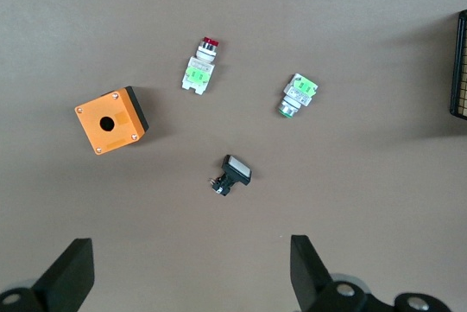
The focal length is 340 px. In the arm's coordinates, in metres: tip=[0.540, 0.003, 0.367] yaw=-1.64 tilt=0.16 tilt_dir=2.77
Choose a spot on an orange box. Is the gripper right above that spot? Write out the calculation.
Orange box: at (113, 122)
Spot straight below the gripper: (219, 100)
Offset right in the picture ≈ -0.155 m
Offset up in the picture ≈ -0.022 m
Picture right, in the arm's axes = (cos(yaw), sin(yaw)) = (cos(-1.64), sin(-1.64)) = (-0.069, -0.998)
Picture up, in the arm's axes = (-sin(yaw), cos(yaw)) = (0.998, -0.069)
Move = offset right × picture right + offset up × picture up = -0.155 × (-0.069, -0.998) + (-0.022) × (0.998, -0.069) = (-0.011, 0.156) m
New position = tip + move = (0.540, 0.003) + (-0.011, 0.156) = (0.529, 0.159) m
Distance to move = √((-0.011)² + 0.156²) = 0.156 m
Lined up (within 0.02 m)? 0.156 ≥ 0.02, so no
